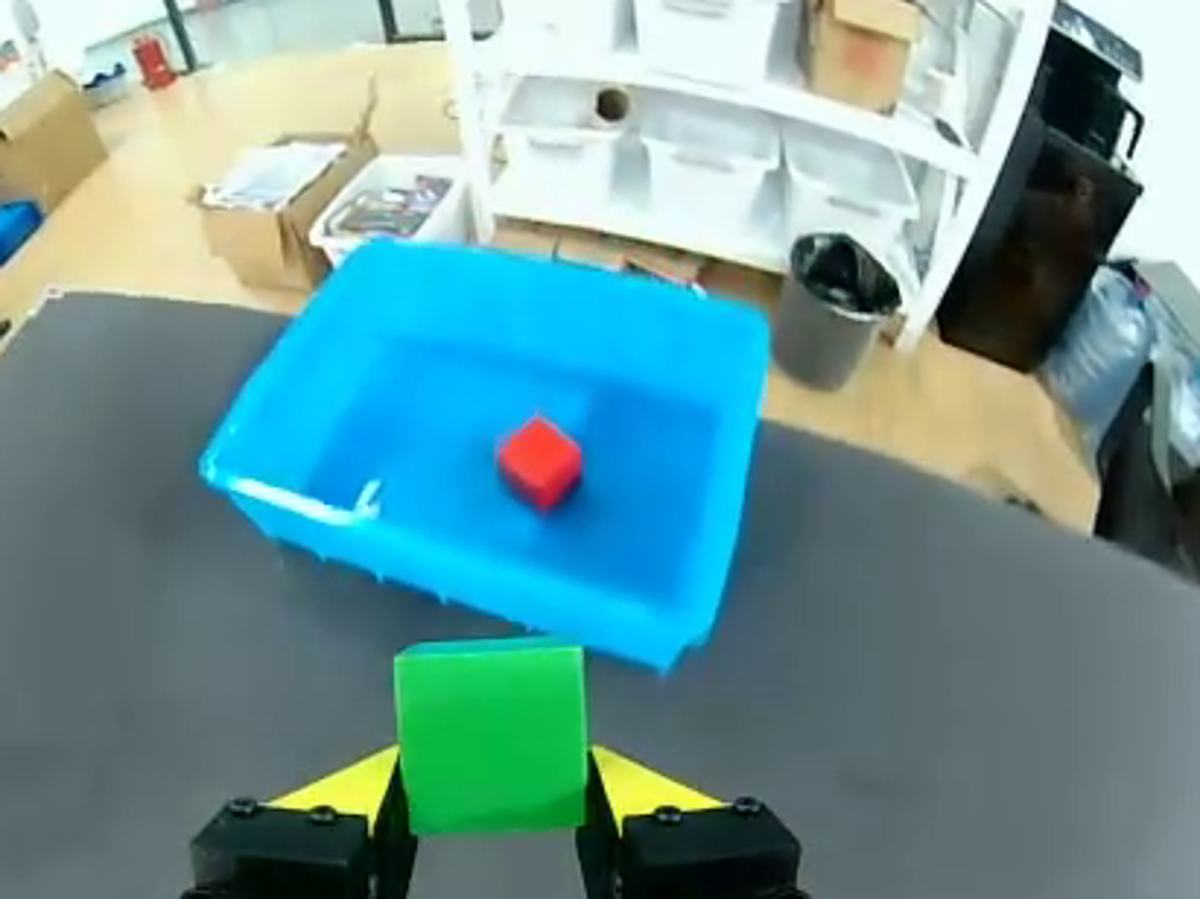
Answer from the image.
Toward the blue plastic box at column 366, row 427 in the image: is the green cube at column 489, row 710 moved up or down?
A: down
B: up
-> B
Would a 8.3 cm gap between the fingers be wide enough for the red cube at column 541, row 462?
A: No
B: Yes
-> B
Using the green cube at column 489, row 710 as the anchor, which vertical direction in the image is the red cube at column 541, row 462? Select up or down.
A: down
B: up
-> B
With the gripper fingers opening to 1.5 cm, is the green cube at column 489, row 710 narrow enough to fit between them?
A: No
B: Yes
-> A
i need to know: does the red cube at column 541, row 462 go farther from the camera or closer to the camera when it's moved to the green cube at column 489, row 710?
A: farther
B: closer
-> B
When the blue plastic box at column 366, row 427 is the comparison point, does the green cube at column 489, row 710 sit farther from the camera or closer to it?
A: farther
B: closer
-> B
